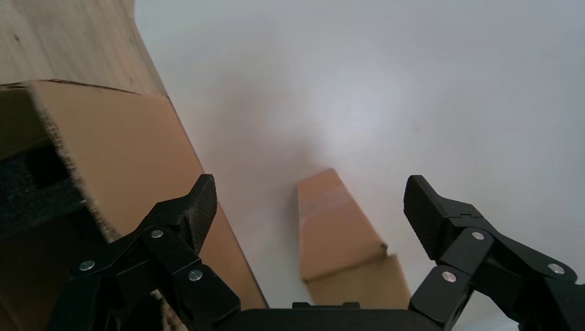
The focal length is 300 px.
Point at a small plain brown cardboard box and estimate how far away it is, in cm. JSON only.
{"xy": [350, 274], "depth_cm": 15.7}
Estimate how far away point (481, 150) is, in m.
0.400
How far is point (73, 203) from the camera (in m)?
0.353
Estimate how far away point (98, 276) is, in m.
0.087
